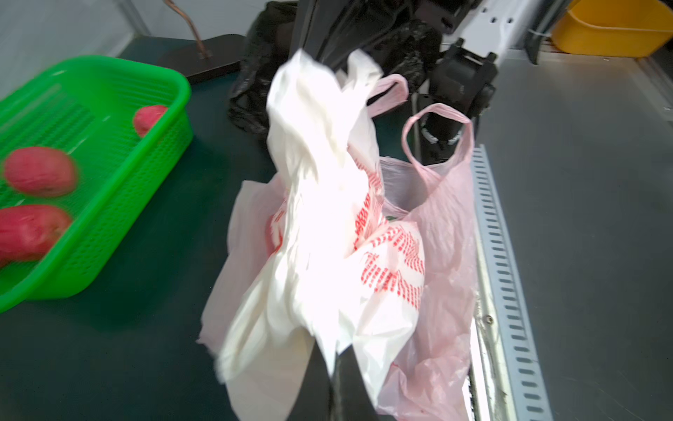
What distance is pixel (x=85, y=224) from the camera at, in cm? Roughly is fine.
27 centimeters
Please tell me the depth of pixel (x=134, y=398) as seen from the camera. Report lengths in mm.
267 millimeters
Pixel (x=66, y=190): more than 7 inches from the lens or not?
Yep
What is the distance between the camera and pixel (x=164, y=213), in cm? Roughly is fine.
38 centimeters
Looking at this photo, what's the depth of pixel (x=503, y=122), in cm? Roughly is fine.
47 centimeters
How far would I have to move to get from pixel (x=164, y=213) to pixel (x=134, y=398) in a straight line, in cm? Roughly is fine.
23 centimeters
